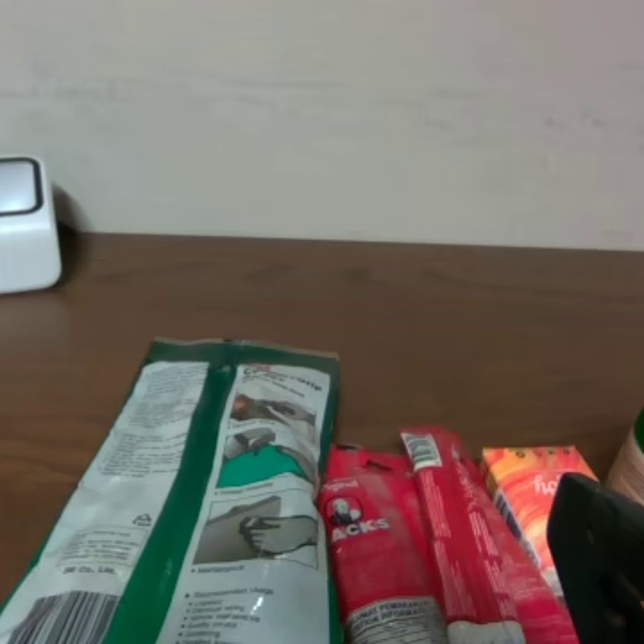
Tell me the sideways distance I'd have to cover to line up with the small orange box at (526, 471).
Should be 14.3 centimeters to the right.
Along the gripper's pointing direction, would the red snack packet at (367, 498) lie beyond a 10 centimeters advance? Return a boolean.
True
Must the end effector translate rightward to align with the red snack packet at (367, 498)? Return a boolean.
True
